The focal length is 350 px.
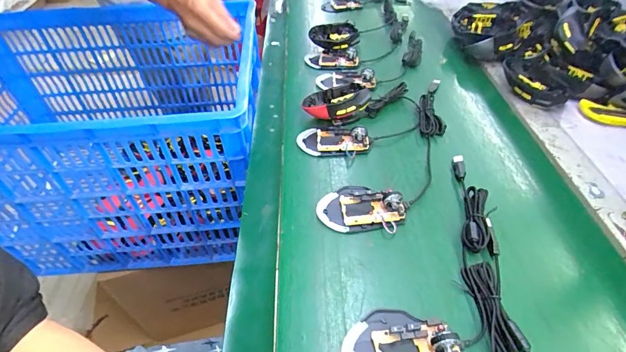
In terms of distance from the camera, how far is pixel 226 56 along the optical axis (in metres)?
0.913

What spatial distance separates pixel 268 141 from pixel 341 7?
544 millimetres

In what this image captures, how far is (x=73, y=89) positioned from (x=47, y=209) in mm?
442

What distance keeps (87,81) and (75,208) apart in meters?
0.444

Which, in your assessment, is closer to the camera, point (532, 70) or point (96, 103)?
point (532, 70)

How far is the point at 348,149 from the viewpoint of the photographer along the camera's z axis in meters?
0.537

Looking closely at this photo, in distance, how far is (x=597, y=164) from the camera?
50.3 cm

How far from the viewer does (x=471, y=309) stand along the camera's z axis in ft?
1.199

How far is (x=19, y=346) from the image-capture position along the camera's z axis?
0.922 ft

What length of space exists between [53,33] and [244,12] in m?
0.450

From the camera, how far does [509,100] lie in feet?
1.988

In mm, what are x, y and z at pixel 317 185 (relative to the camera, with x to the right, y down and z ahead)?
(7, 13, 497)

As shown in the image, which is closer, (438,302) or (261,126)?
(438,302)

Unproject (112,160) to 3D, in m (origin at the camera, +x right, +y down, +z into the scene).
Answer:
(-0.321, -0.025, 0.560)

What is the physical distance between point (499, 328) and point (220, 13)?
616 mm

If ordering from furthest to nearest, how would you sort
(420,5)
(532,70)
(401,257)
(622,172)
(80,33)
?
(420,5) > (80,33) > (532,70) > (622,172) > (401,257)

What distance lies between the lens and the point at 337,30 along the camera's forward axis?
2.472 ft

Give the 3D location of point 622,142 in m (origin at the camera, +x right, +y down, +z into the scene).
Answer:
(0.468, -0.050, 0.529)

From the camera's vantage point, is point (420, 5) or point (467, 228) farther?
point (420, 5)

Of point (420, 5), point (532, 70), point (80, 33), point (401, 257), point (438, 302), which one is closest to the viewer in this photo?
point (438, 302)

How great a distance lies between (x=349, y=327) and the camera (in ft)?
1.164

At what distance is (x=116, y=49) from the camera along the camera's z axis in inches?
33.90

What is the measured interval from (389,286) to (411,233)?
0.256ft
